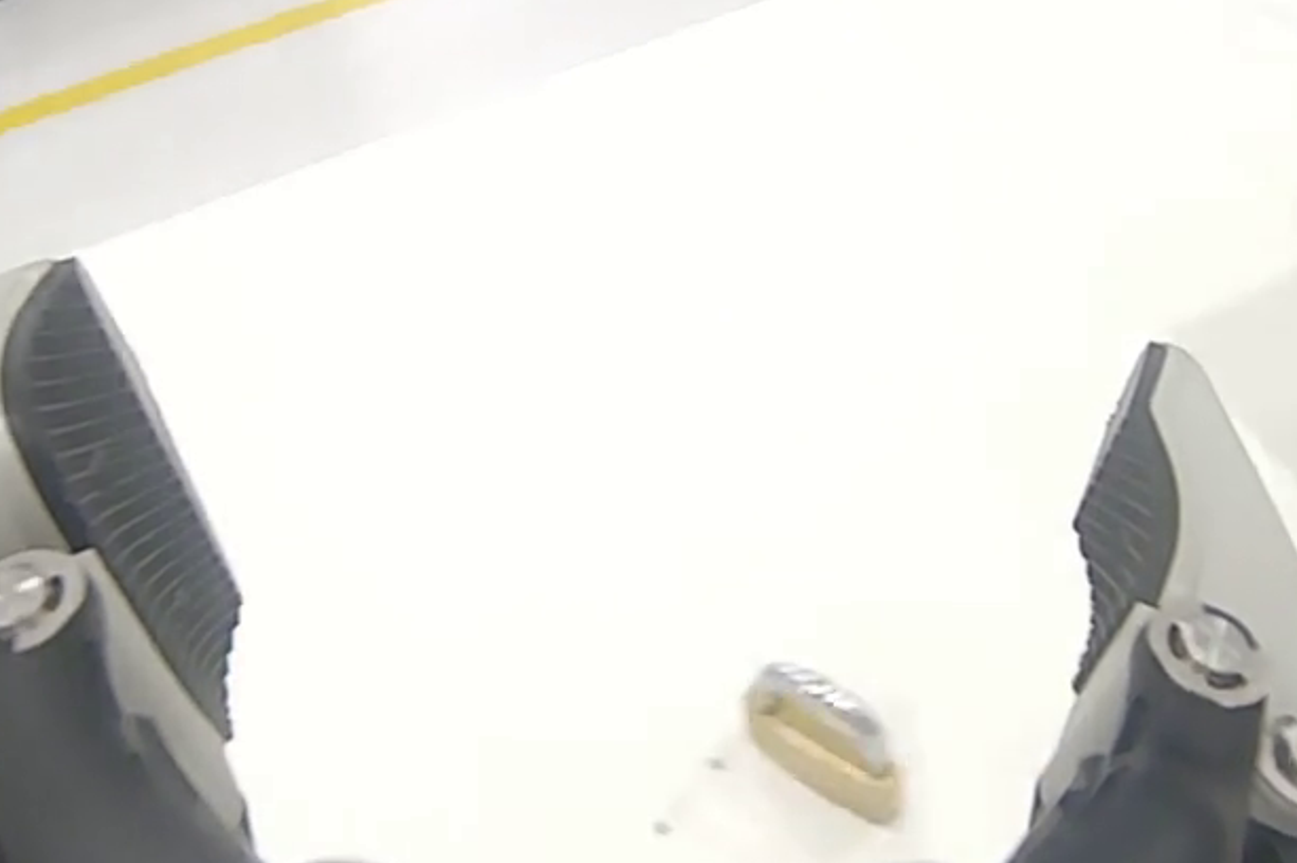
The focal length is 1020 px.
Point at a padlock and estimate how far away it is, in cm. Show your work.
Pixel: (830, 735)
Edges: (752, 682), (904, 796)
Size in the image = sqrt((904 - 752)^2 + (796 - 682)^2) = 190 px
Physical size: about 5.1 cm
Depth = focal length * physical size / size in the image = 1020 * 5.1 / 190 = 27.4 cm
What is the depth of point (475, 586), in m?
0.34
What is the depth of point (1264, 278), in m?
0.38
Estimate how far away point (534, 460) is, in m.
0.37
